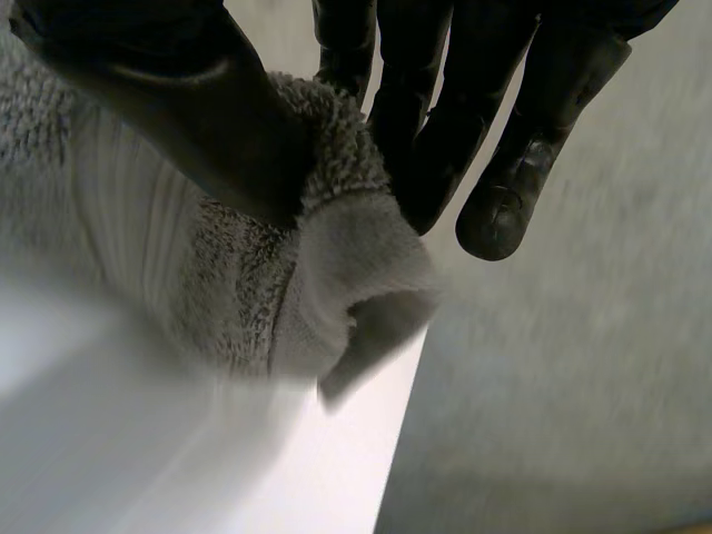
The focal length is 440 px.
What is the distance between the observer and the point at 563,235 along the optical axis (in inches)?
22.15

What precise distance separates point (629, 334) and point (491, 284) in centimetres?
19.0

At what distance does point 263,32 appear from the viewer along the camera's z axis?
1.906 ft

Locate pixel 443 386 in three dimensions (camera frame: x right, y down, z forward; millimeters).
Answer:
(145, 196, 698)

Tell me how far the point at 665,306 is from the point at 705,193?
0.482ft

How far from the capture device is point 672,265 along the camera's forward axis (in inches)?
21.13

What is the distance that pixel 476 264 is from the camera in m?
0.609

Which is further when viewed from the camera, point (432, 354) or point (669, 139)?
point (432, 354)

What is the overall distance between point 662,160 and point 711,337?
240 mm

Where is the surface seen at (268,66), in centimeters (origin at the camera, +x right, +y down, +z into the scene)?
(-11.4, -26.9, 59.5)

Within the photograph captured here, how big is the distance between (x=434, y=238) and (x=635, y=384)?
13.55 inches

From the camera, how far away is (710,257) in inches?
20.53

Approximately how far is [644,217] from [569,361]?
22.0cm

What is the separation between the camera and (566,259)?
0.572 metres

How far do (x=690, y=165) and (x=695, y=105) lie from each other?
0.214ft

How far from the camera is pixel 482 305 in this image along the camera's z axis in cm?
62.9

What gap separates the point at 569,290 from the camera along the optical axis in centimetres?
58.5

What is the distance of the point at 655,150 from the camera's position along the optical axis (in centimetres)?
50.1

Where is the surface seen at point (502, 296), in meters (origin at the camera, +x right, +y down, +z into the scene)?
(0.211, 0.047, 0.615)
